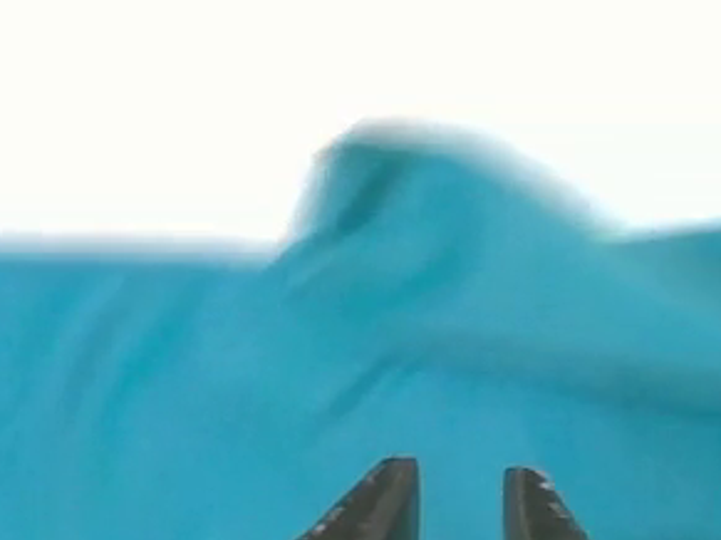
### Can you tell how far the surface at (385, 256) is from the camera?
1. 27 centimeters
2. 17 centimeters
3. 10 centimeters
1.

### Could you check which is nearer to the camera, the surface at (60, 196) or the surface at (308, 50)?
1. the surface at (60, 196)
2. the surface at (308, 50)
2.

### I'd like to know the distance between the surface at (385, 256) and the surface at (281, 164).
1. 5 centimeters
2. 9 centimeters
1.

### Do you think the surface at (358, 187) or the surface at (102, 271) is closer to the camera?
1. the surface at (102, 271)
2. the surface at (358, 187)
2.

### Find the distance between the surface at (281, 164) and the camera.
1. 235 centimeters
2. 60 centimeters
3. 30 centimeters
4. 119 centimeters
3.

